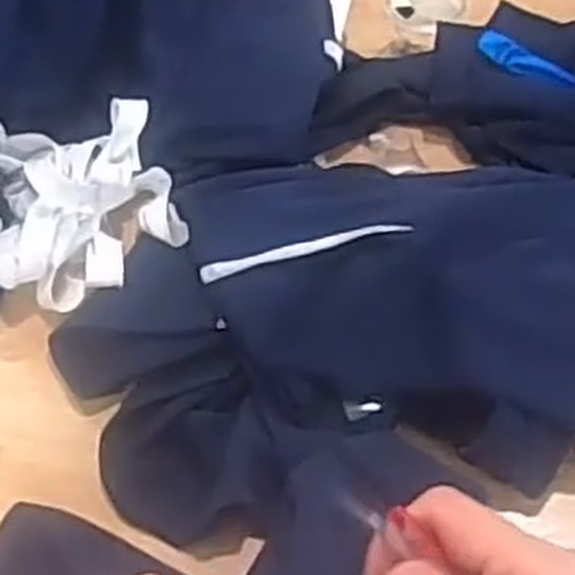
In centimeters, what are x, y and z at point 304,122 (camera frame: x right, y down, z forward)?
(1.2, -11.0, 69.0)

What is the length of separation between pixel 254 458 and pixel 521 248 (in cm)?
18.9

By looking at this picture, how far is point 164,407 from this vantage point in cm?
62.3

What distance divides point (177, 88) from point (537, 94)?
0.246 meters

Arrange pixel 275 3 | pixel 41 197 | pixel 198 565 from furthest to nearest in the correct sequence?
1. pixel 275 3
2. pixel 41 197
3. pixel 198 565

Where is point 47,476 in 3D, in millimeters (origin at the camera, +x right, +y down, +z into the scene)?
(-140, 109, 610)

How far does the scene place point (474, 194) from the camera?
2.038 feet

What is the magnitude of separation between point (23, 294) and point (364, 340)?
227 millimetres

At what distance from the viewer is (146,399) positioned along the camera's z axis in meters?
0.627

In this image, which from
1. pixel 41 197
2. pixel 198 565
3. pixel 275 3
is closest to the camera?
pixel 198 565

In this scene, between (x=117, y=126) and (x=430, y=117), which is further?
(x=430, y=117)

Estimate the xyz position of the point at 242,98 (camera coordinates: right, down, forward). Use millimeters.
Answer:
(-30, -126, 687)

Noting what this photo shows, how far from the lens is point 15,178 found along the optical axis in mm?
655

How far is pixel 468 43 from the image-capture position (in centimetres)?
72.2

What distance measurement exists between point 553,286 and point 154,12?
30.9 centimetres

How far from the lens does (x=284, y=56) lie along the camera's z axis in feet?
2.280

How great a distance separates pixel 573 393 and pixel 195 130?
291mm

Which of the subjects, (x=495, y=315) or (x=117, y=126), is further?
(x=117, y=126)

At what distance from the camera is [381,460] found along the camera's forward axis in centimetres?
57.5

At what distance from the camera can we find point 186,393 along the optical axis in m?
0.625

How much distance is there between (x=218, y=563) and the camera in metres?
0.574

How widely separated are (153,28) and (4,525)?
32.2 centimetres

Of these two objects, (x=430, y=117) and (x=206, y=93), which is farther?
(x=430, y=117)
